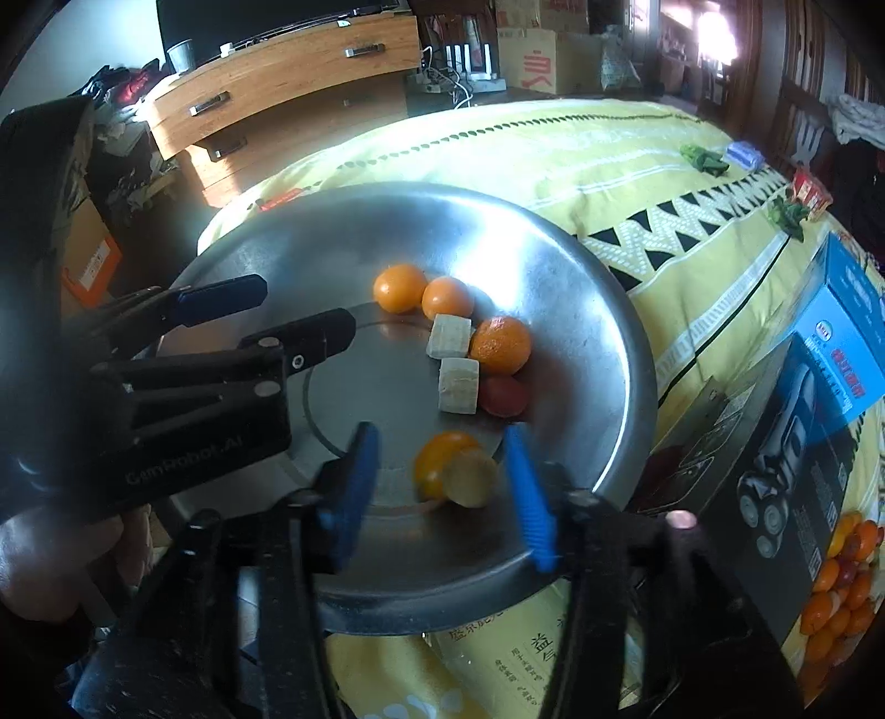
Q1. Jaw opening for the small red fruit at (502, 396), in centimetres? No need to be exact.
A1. Somewhere near 3 cm.

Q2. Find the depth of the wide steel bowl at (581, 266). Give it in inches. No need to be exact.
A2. Its depth is about 8 in.

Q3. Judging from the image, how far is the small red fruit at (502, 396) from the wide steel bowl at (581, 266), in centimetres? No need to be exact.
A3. roughly 10 cm

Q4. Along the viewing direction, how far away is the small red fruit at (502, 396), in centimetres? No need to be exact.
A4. About 20 cm from the camera.

